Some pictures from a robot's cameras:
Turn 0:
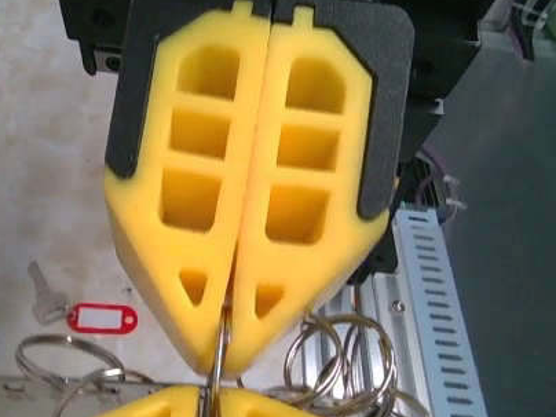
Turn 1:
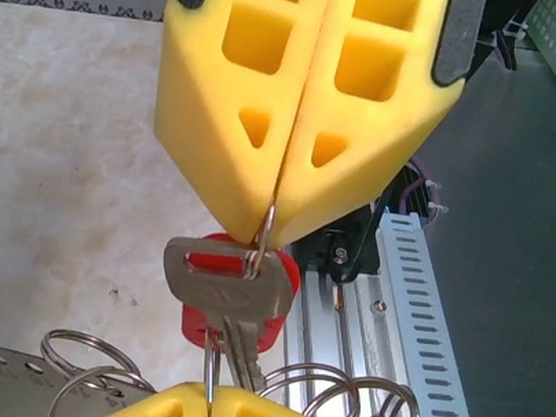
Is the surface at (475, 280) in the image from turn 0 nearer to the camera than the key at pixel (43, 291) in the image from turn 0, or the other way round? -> key at pixel (43, 291) in the image from turn 0
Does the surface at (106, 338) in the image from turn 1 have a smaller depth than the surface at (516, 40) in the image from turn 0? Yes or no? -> Yes.
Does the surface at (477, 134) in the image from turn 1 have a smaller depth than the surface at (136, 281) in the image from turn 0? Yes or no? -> No.
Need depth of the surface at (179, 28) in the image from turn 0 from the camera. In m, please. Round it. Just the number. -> 0.10
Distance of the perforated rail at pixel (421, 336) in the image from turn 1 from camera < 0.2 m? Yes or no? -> No.
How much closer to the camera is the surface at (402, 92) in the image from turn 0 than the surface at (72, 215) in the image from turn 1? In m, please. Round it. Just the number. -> 0.33
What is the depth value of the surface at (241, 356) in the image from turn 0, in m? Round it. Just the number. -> 0.09
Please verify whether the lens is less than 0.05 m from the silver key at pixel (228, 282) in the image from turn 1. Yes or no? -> No.
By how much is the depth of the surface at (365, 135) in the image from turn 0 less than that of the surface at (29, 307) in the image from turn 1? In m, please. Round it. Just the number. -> 0.27
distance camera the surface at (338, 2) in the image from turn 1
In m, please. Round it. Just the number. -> 0.09
